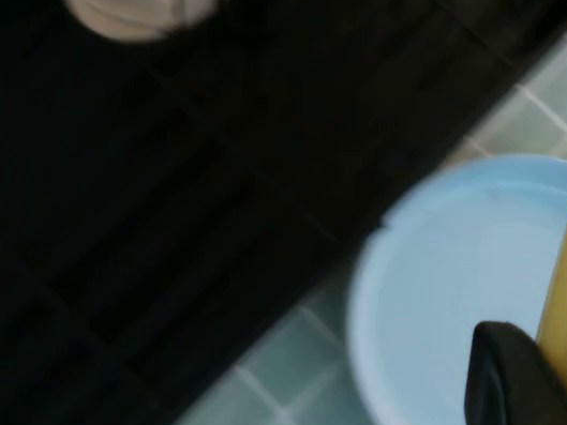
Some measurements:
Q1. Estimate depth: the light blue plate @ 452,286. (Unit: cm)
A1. 39.2 centimeters.

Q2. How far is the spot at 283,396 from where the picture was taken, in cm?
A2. 38.6 centimeters.

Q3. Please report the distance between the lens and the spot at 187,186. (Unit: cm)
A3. 41.1 centimeters.

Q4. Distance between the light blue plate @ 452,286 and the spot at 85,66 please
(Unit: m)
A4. 0.273 meters.

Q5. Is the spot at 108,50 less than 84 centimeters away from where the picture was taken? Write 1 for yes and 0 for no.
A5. 1

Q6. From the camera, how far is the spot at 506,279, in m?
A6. 0.395 meters.

